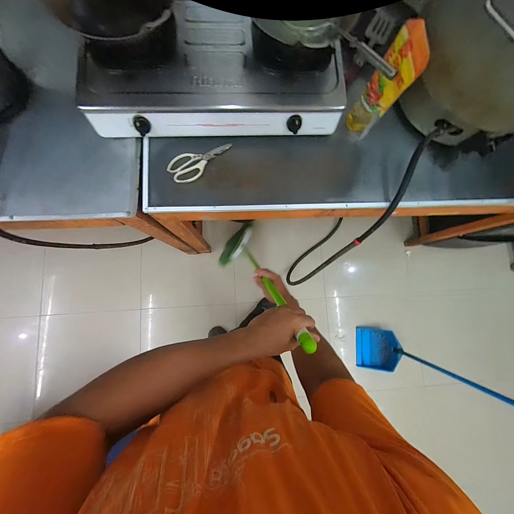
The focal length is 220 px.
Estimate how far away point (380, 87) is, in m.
0.563
